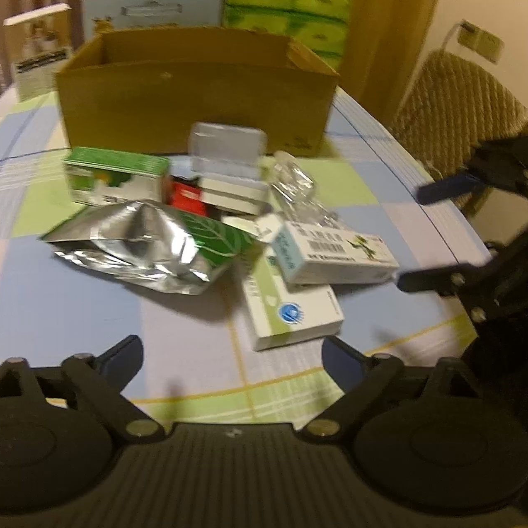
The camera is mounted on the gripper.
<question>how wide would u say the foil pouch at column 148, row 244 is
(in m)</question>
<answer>Roughly 0.069 m.</answer>
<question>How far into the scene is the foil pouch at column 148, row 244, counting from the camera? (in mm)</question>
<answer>237 mm from the camera.</answer>
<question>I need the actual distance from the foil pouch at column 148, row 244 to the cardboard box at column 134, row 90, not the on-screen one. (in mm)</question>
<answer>I get 187 mm.</answer>
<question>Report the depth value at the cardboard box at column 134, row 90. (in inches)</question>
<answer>The camera is 11.3 in from the cardboard box at column 134, row 90.</answer>
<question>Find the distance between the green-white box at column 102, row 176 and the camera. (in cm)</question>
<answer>28.4 cm.</answer>
